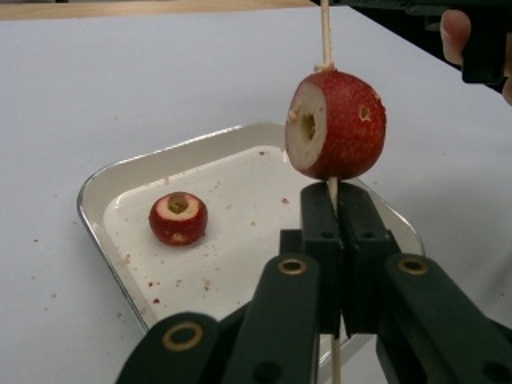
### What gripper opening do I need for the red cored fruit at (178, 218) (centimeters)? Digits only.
2.8

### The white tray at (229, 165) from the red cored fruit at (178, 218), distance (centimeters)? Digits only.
7.1

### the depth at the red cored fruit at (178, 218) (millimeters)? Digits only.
174

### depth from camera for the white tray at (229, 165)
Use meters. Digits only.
0.236

